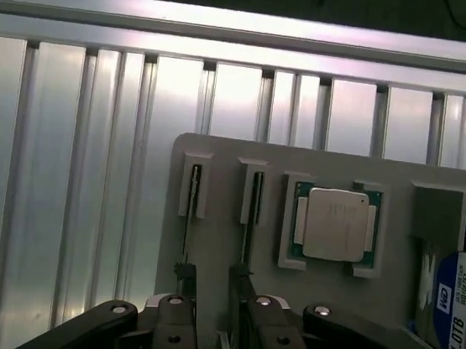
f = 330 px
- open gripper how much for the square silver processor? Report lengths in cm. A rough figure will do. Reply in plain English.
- 4 cm or so.
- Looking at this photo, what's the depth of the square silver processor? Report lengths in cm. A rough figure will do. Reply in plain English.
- I'd estimate 20 cm.
